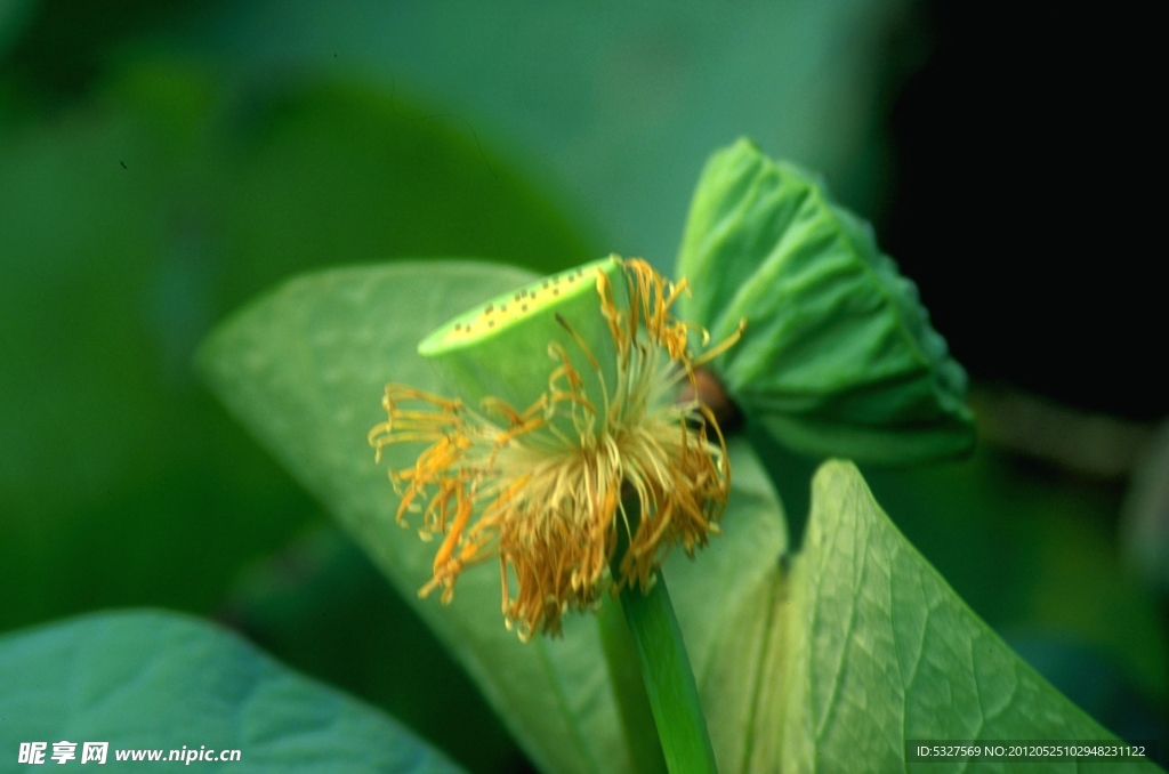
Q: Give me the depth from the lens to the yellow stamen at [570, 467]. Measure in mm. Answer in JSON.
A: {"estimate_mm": 317}
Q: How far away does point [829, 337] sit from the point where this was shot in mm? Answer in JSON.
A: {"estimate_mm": 332}
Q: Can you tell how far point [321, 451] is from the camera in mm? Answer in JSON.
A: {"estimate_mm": 382}
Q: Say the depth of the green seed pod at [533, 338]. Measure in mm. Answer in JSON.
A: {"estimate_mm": 300}
